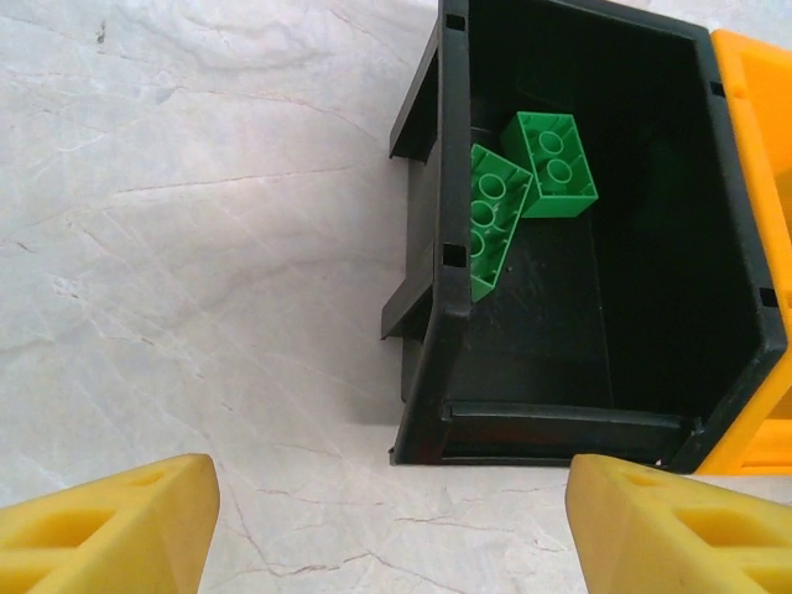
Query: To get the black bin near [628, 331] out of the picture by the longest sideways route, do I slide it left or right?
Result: left
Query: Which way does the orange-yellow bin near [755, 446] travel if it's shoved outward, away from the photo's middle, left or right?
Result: right
